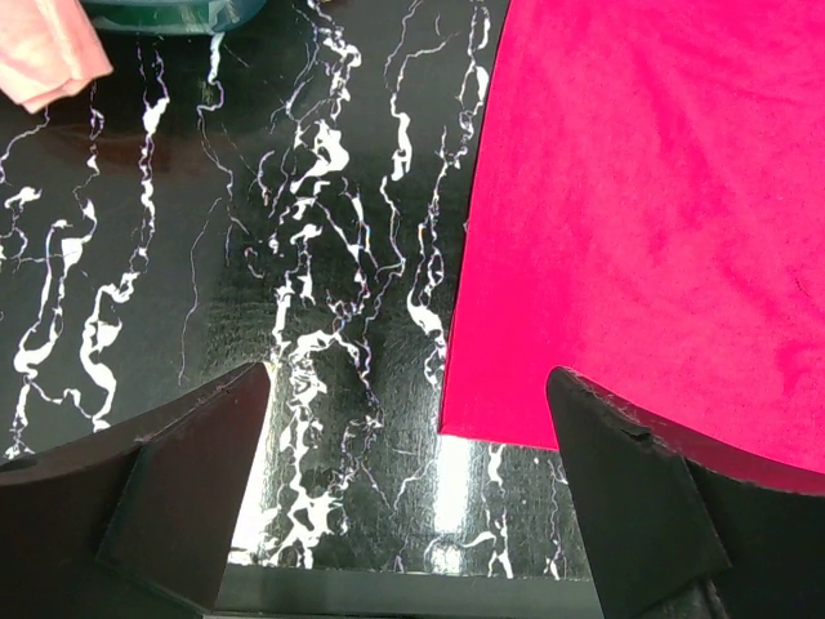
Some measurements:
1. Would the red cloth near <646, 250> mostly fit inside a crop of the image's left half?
No
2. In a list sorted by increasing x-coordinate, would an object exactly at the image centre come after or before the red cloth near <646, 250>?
Before
